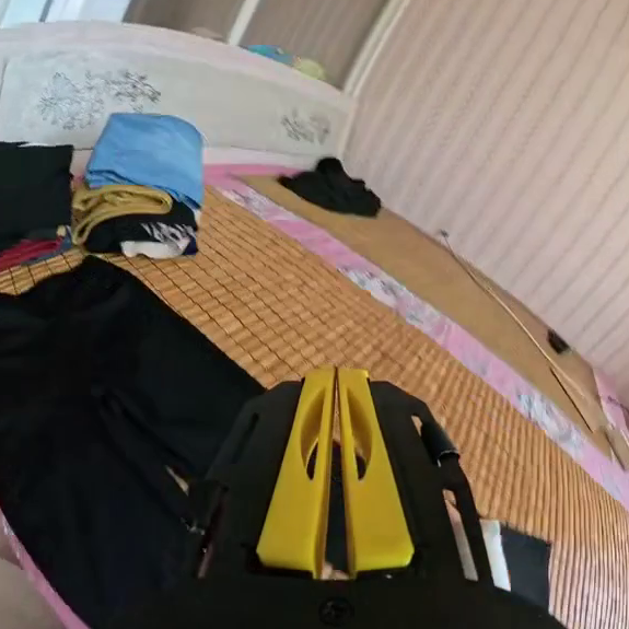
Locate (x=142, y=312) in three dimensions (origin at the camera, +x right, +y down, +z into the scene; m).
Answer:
(-0.277, -0.013, 0.466)

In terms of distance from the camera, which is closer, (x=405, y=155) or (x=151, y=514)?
(x=151, y=514)

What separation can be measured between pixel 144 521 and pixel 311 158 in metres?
1.681

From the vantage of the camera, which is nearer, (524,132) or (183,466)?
(183,466)

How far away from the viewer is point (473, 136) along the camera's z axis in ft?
4.364

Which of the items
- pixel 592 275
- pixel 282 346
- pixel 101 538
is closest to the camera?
pixel 101 538

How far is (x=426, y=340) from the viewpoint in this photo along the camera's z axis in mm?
709

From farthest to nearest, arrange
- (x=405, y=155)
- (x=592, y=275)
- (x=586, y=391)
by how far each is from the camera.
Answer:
(x=405, y=155) → (x=592, y=275) → (x=586, y=391)

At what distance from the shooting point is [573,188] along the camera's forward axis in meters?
1.120

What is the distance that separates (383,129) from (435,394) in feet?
5.118

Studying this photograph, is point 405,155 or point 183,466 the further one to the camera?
point 405,155

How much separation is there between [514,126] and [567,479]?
60.63 inches

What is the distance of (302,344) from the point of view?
1.792 feet

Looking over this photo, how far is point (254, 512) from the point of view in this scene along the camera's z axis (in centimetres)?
6.1

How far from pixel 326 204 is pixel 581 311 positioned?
1368mm

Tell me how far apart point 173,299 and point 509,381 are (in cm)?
82.2

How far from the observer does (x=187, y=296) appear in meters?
0.544

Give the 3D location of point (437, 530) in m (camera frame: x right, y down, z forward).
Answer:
(0.027, 0.046, 0.053)

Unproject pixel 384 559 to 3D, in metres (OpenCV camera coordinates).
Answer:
(0.014, 0.049, 0.049)

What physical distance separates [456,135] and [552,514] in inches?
64.93

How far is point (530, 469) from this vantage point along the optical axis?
1.566ft

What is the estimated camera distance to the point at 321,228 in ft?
3.457

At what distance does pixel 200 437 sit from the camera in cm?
33.3
